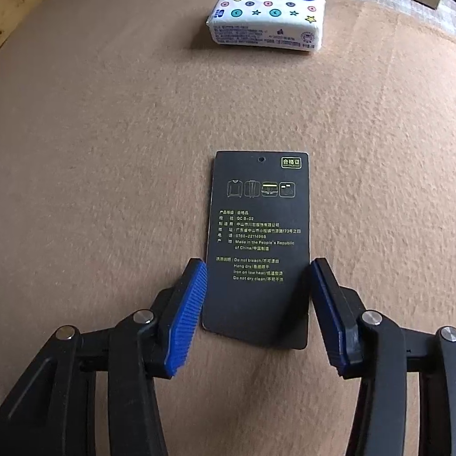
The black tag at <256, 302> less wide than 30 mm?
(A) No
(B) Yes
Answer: A
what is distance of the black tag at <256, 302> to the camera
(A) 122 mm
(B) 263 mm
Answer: A
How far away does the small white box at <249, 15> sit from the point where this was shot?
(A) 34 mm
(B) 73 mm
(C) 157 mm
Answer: C
